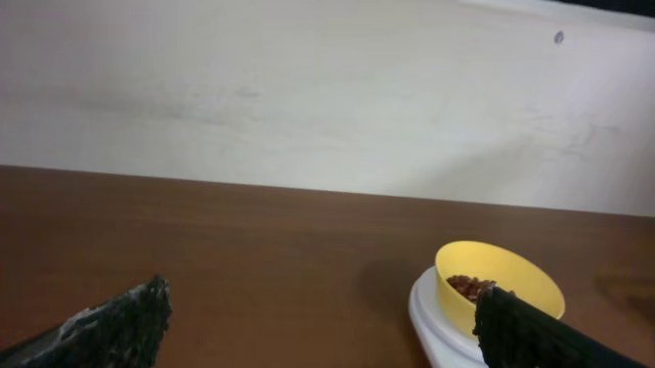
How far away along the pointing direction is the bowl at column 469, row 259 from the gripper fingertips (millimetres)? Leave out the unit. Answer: 239
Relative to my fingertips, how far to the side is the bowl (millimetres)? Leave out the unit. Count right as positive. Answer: 166
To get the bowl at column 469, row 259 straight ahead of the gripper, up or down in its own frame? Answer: down
